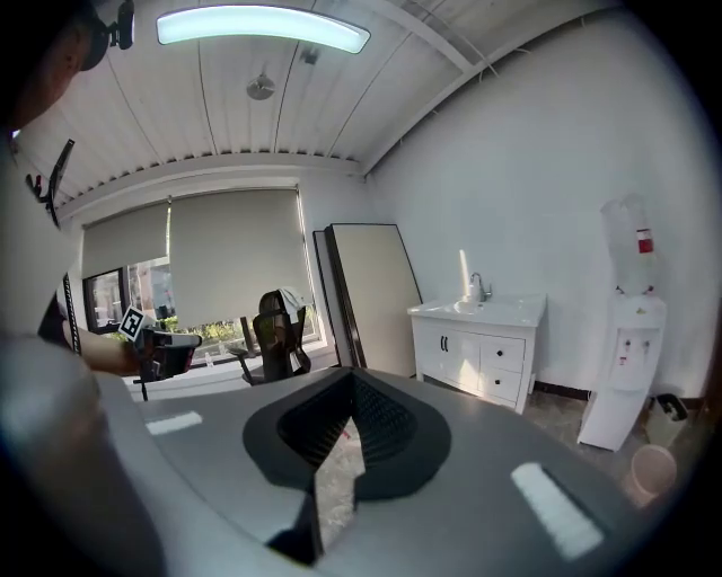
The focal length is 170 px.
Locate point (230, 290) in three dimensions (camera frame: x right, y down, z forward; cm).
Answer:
(-152.0, 6.5, 175.5)

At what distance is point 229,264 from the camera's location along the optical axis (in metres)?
1.763

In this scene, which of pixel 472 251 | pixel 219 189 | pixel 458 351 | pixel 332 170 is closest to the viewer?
pixel 458 351

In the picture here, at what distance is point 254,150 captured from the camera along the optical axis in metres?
1.610

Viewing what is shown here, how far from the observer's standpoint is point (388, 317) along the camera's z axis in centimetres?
178.2

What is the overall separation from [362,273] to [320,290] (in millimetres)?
675

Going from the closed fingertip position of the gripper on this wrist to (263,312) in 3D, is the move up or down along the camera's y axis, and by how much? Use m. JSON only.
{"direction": "down", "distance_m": 0.153}

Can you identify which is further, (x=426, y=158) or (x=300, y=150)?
(x=300, y=150)

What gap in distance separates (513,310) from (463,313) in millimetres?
355

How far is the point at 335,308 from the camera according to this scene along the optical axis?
196.9 cm

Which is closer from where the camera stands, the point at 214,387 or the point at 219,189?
the point at 214,387

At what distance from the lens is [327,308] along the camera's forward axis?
6.395 feet

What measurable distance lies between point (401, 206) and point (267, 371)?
228.6 centimetres

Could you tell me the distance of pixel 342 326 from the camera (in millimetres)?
1967

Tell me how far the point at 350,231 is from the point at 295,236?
2.670 feet

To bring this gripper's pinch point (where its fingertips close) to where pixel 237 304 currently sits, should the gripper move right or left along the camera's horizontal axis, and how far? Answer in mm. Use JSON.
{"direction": "left", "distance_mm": 1436}

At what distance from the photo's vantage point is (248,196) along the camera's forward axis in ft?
6.185

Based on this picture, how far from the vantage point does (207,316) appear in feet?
5.260

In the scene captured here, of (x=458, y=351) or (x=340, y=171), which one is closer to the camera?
(x=458, y=351)

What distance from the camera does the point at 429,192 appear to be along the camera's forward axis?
164.0 cm

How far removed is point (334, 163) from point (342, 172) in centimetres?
17.9

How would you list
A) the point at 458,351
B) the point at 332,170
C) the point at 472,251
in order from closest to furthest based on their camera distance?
the point at 458,351
the point at 472,251
the point at 332,170

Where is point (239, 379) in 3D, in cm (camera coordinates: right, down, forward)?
(-134.1, 107.0, 155.3)

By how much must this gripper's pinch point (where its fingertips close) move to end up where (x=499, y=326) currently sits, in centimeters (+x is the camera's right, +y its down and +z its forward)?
(88.1, 20.5, 76.1)

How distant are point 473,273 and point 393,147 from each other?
1911 mm

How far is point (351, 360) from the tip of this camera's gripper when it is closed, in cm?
203.1

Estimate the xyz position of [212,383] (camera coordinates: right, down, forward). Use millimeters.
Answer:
(-1641, 1118, 1406)
